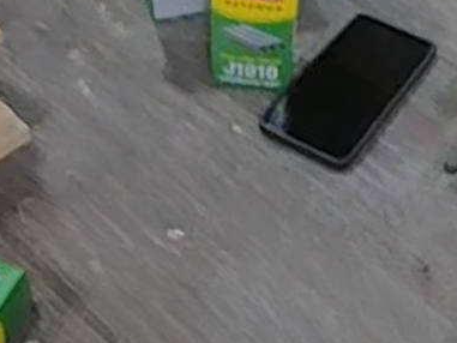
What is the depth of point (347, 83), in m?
0.724
